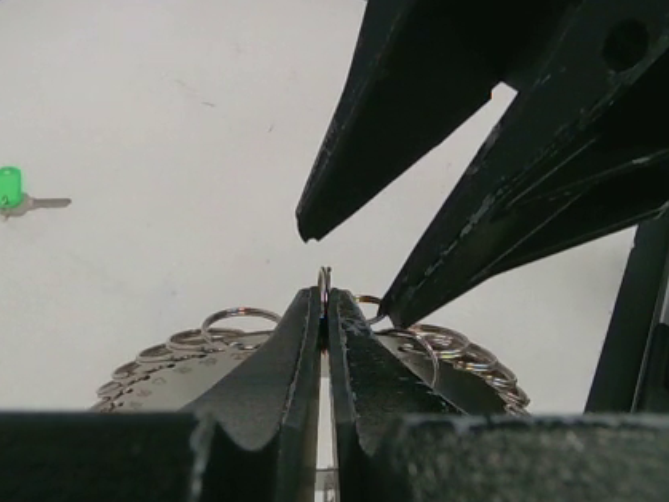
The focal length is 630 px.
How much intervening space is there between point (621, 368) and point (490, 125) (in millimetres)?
282

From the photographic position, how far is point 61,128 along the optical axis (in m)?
0.560

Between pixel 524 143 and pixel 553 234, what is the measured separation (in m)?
0.042

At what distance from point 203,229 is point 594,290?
0.331 m

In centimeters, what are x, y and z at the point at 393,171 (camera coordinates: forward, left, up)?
(17.9, -1.7, 2.3)

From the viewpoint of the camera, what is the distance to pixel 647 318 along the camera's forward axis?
523 millimetres

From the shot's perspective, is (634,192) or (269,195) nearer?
(634,192)

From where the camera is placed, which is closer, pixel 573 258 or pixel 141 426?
pixel 141 426

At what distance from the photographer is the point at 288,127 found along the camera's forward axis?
60.6 cm

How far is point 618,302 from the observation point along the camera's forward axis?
52.8 cm

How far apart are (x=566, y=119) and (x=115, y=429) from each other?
0.365 ft

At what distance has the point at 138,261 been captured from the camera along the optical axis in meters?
0.481

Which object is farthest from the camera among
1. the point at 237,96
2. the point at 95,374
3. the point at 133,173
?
the point at 237,96

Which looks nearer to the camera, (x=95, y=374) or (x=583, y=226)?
(x=583, y=226)

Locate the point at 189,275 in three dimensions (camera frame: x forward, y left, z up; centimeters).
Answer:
(47.9, 11.1, -1.9)

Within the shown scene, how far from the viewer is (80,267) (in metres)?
0.469

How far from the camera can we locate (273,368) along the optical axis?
9.6 cm

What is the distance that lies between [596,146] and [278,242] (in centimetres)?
38.4

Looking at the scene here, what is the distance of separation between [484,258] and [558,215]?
26 millimetres

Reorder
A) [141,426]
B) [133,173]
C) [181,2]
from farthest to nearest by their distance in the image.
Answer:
[181,2], [133,173], [141,426]

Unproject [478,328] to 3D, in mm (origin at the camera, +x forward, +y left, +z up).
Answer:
(489, -111, -60)

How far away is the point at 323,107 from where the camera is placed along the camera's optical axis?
2.075 ft

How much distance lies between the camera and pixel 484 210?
139 mm
